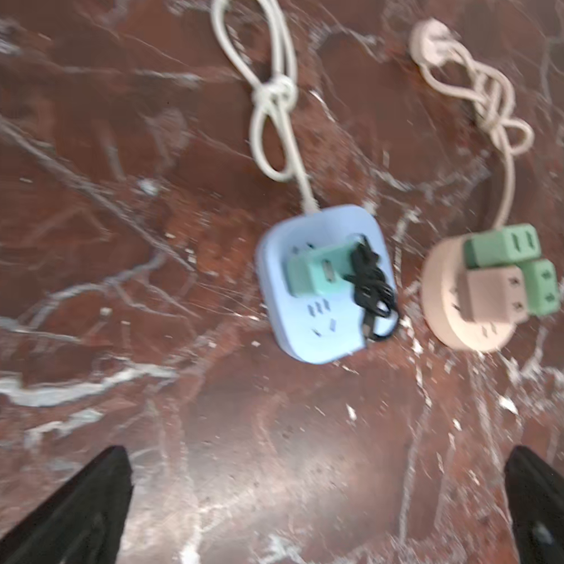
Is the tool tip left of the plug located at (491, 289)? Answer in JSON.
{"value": true}
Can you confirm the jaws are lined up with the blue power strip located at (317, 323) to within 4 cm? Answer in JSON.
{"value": false}
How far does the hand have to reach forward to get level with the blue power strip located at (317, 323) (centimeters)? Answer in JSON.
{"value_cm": 15.3}
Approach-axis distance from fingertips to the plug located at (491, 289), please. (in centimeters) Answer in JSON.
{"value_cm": 19.1}
